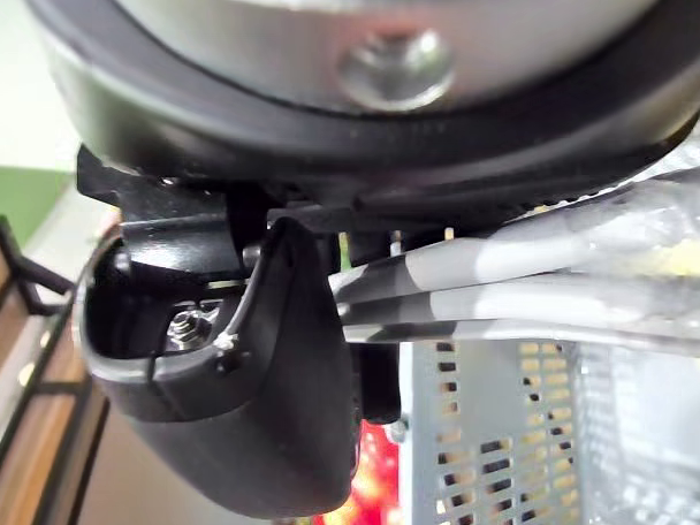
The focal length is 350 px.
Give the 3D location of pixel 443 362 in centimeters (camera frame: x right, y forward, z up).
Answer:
(6.0, 21.8, -6.4)

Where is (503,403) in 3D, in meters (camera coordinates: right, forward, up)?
(0.108, 0.238, -0.099)

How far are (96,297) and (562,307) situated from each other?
0.274ft

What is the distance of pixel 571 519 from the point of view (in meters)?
0.257

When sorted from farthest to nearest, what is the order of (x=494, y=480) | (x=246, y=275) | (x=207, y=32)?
(x=494, y=480)
(x=246, y=275)
(x=207, y=32)

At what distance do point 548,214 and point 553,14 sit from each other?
3.4cm

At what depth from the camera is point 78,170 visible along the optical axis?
0.067m

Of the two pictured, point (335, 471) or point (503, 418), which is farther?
point (503, 418)

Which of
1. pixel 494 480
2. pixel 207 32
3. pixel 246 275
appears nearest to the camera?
pixel 207 32

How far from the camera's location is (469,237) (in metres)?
0.073

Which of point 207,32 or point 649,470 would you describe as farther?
point 649,470

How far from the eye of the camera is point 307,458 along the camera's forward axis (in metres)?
0.068

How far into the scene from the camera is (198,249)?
0.061 metres

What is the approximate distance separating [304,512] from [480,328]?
5.8 cm

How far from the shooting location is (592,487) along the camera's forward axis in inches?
10.34

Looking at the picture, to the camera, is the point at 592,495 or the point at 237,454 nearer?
the point at 237,454

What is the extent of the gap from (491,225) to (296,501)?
0.238ft

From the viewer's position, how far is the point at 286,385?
5.9 cm

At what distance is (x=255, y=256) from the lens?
0.063 metres

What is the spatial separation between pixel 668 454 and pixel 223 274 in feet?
1.089

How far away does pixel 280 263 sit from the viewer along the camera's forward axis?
63mm

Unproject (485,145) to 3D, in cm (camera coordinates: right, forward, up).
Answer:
(2.0, 5.0, 1.7)

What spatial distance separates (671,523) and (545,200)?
0.319 meters
